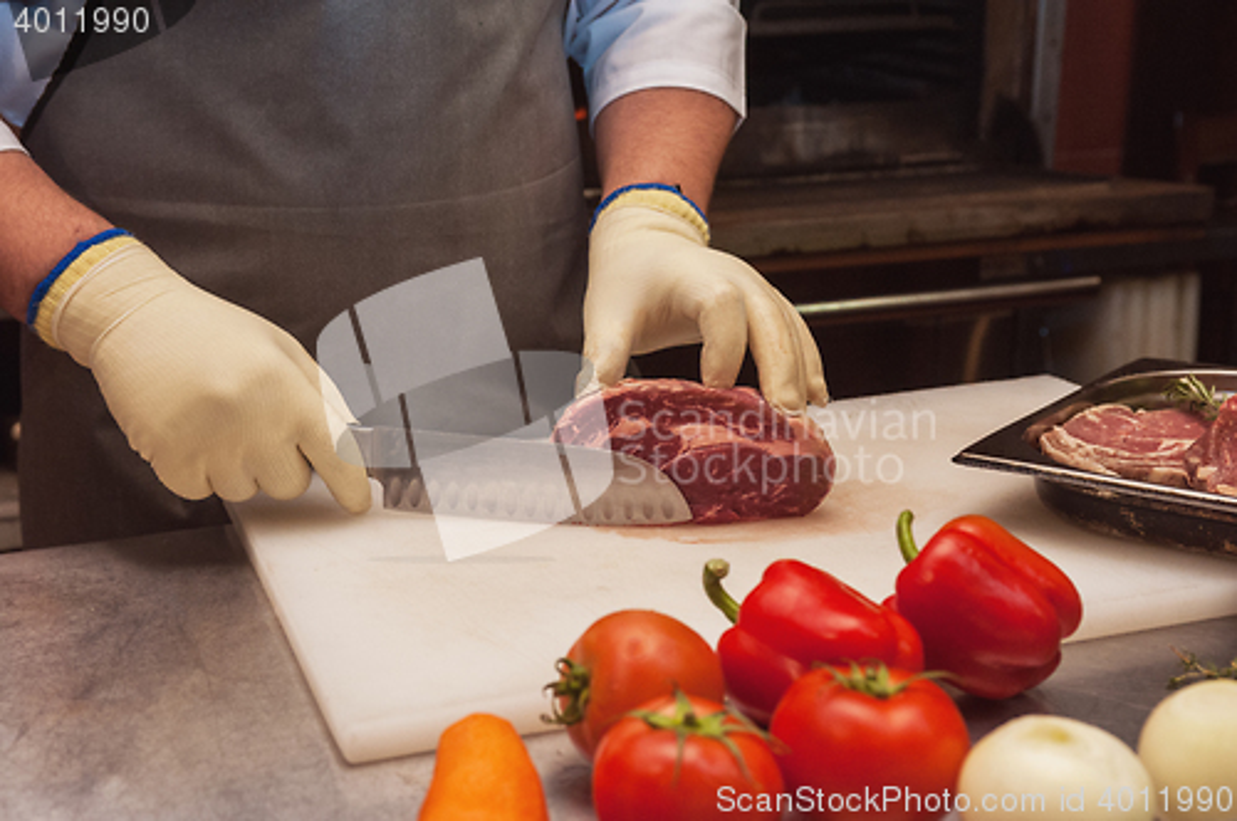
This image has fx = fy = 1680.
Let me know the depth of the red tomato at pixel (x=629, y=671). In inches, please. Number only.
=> 26.7
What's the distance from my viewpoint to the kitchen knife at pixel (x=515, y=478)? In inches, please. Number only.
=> 37.6
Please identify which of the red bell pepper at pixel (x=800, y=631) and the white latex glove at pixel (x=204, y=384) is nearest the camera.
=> red bell pepper
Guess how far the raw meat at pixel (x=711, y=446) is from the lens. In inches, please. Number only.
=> 38.2
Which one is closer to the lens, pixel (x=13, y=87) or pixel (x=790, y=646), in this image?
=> pixel (x=790, y=646)
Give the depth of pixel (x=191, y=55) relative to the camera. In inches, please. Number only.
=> 41.4
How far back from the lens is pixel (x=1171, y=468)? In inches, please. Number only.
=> 36.1
